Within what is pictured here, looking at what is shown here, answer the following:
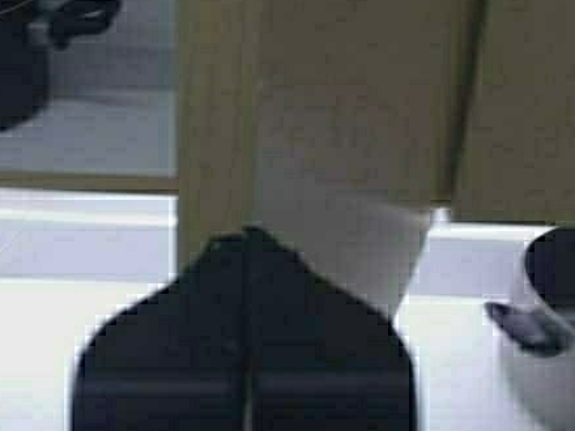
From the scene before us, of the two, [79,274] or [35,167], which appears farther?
[79,274]

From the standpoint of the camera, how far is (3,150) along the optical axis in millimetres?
535

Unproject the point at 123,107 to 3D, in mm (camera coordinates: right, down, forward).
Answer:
(-118, -78, 600)

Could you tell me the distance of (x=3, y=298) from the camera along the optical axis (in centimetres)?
91.5

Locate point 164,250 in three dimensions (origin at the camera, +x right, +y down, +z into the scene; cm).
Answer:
(-13.6, 3.8, 92.1)

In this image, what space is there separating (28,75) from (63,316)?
0.400 meters

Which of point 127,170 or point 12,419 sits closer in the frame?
point 127,170

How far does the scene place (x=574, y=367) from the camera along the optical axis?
78.3 cm

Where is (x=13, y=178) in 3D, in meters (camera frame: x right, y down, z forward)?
(-0.170, -0.023, 0.517)

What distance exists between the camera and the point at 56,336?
2.866ft

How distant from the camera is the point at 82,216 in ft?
2.985

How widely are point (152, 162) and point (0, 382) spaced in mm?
390

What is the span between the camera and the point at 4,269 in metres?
0.947

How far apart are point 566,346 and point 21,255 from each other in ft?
1.916

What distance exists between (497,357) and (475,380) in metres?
0.052

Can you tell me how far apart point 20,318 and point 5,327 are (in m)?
0.020

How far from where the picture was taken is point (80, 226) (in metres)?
0.909

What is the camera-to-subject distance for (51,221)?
0.907 metres

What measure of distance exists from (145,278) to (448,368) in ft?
1.141

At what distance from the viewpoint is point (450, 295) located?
963 millimetres
